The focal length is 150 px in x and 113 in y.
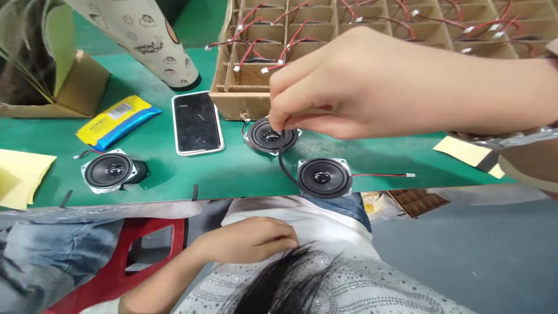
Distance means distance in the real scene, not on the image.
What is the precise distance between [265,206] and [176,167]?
0.708 feet

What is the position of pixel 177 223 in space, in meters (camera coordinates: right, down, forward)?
(-0.562, 0.489, 0.780)

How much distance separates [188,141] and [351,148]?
0.256 meters

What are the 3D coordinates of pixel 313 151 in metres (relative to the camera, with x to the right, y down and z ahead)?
(0.052, -0.012, 0.240)

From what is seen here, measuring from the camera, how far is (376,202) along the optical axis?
783mm

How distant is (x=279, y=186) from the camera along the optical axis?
226 mm

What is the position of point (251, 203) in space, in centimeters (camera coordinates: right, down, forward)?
(-6.6, 14.5, 34.9)

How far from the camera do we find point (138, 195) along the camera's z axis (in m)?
0.214

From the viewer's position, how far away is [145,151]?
0.772 feet

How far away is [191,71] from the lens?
0.242 meters

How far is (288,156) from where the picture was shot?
237mm

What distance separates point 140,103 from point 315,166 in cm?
32.7

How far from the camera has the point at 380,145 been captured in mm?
246

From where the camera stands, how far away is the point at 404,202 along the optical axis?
91.7cm

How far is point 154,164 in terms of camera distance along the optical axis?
22.9 cm
